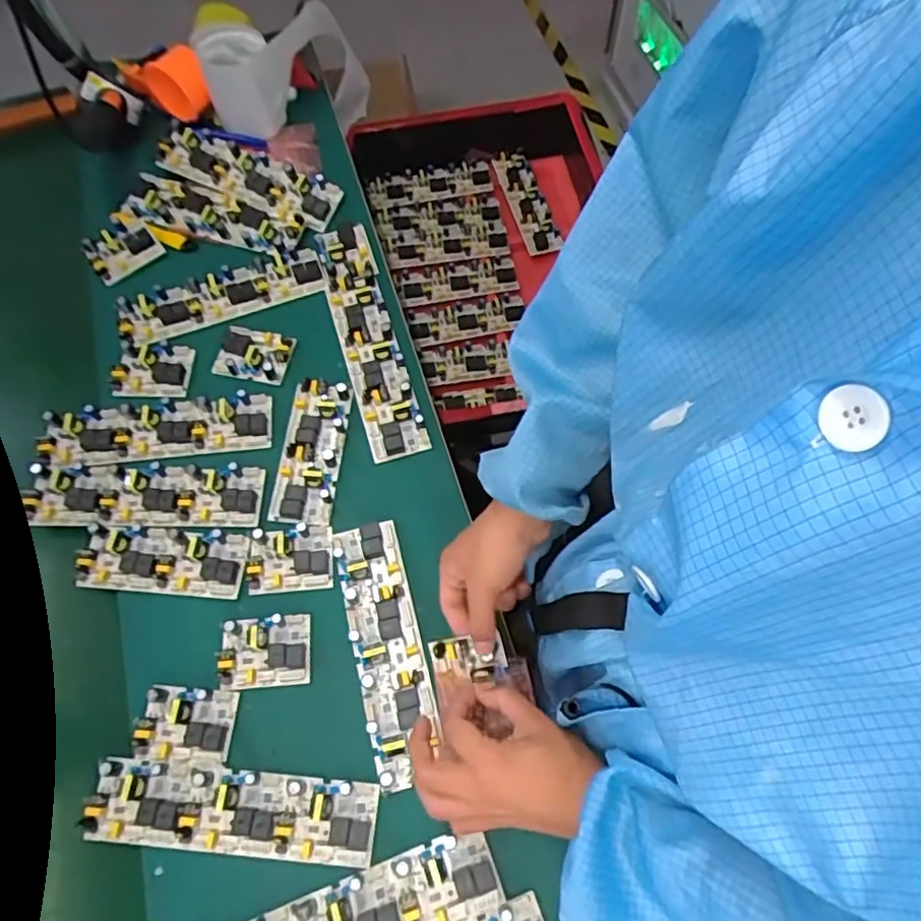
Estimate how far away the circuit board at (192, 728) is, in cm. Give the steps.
Edge pixels: (134, 724), (234, 724)
Actual size ≈ 8.9 cm
Size in the image = 234 - 134 = 100 px
Focal length ≈ 650 px
Depth = focal length × actual size / size in the image = 650 × 8.9 / 100 = 57.9 cm
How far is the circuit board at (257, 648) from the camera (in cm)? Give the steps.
Edge pixels: (216, 654), (310, 654)
Actual size ≈ 8.6 cm
Size in the image = 310 - 216 = 94 px
Depth = focal length × actual size / size in the image = 650 × 8.6 / 94 = 59.5 cm
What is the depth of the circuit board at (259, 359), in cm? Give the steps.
Edge pixels: (219, 350), (290, 361)
Actual size ≈ 8.2 cm
Size in the image = √((290 - 219)² + (361 - 350)²) = 72 px
Depth = focal length × actual size / size in the image = 650 × 8.2 / 72 = 74.0 cm
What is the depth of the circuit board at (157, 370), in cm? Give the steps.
Edge pixels: (109, 372), (192, 371)
Actual size ≈ 9.3 cm
Size in the image = √((192 - 109)² + (372 - 371)²) = 83 px
Depth = focal length × actual size / size in the image = 650 × 9.3 / 83 = 72.8 cm
